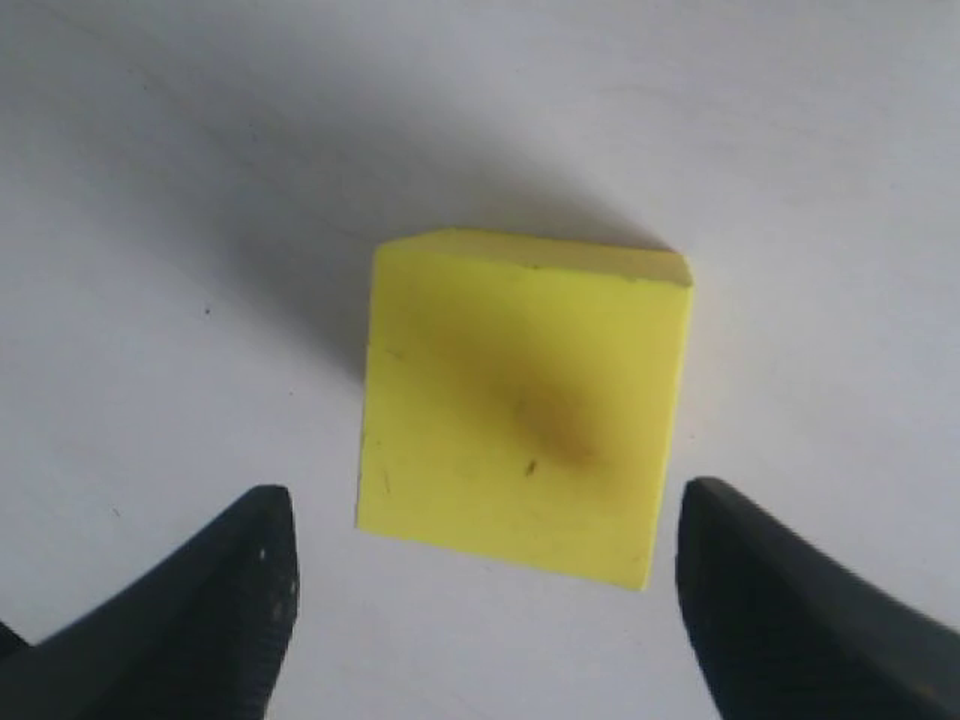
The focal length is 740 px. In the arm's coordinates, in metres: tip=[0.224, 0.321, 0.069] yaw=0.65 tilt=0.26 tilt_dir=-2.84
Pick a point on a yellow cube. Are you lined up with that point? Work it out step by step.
Yellow cube: at (525, 356)
Going straight down, the gripper lands at: (515, 471)
Gap right in the picture ≈ 0.001 m
Gap up in the picture ≈ 0.023 m
Picture right, in the arm's axes = (cos(yaw), sin(yaw)) = (cos(0.65), sin(0.65)) = (0.796, 0.605)
Picture up, in the arm's axes = (-sin(yaw), cos(yaw)) = (-0.605, 0.796)
Move = gap right * picture right + gap up * picture up = 0.001 * (0.796, 0.605) + 0.023 * (-0.605, 0.796) = (-0.013, 0.019) m
New position = tip + move = (0.224, 0.321) + (-0.013, 0.019) = (0.211, 0.340) m
Distance to move = sqrt((-0.013)^2 + 0.019^2) = 0.023 m
Lined up (within 0.02 m)? 0.023 >= 0.02, so no
